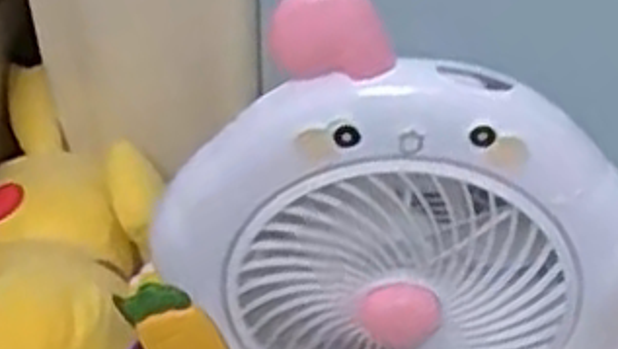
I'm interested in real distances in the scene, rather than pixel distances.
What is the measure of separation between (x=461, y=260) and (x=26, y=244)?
0.250 metres

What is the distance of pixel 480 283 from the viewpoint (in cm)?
65.8

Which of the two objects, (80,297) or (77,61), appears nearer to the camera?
(80,297)

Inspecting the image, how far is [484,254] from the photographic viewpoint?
2.121 ft

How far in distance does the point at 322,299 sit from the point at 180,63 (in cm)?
23.5

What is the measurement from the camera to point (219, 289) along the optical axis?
66.6 centimetres

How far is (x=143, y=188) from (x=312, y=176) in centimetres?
17.5

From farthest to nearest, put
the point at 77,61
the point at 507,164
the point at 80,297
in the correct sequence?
1. the point at 77,61
2. the point at 80,297
3. the point at 507,164

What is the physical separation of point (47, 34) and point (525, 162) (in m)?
0.364

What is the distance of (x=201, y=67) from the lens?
2.771ft

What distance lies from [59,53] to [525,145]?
1.186 ft

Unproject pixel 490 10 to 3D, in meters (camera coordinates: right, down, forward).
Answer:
(0.136, -0.123, 0.917)

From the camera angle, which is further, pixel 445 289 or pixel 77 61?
pixel 77 61

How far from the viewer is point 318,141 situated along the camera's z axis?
60.5 cm

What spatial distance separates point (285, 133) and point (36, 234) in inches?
7.95

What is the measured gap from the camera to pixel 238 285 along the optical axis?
66.4cm

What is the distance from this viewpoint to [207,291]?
2.189ft

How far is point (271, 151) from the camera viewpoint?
61.0 centimetres

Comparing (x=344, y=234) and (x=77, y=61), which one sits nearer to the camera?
(x=344, y=234)

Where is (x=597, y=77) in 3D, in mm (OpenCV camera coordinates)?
(235, -80, 987)

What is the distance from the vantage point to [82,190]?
29.93 inches

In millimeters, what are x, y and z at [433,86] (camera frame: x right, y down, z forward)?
(61, -43, 595)

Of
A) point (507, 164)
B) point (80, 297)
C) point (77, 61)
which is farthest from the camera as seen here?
point (77, 61)
